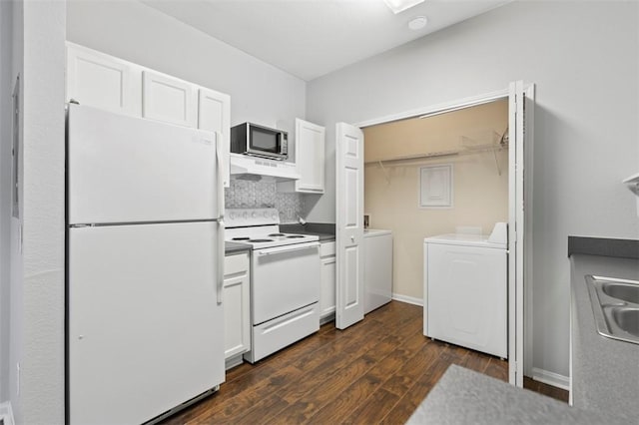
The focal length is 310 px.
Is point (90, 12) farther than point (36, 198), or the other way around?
point (90, 12)

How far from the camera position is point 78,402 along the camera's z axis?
138cm

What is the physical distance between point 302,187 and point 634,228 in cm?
247

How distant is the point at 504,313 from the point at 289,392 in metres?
1.67

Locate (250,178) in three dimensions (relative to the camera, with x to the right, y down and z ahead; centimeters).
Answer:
(-64, -32, 287)

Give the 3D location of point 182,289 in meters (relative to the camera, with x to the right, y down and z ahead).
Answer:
(-0.77, 0.43, 1.73)

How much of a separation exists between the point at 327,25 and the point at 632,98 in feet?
6.98

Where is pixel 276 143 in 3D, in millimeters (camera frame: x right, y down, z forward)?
(-413, -660, 2934)

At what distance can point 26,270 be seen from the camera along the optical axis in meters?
1.24

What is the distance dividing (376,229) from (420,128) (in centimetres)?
135

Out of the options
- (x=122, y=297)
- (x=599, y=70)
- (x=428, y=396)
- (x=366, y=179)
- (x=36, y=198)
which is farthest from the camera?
(x=366, y=179)

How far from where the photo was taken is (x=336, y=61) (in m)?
3.21

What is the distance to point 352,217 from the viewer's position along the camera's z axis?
308cm

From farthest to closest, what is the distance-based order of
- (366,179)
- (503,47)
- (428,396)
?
(366,179)
(503,47)
(428,396)

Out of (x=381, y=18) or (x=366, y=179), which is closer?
(x=381, y=18)

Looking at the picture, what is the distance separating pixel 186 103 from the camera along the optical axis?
2.25 metres

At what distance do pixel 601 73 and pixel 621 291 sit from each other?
1448mm

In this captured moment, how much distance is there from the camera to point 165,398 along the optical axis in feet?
5.46

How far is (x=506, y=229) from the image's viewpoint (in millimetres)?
2361

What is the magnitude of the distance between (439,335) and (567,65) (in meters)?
2.21

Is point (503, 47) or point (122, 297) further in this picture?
point (503, 47)

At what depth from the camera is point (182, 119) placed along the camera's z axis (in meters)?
2.23

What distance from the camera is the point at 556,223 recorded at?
208 cm
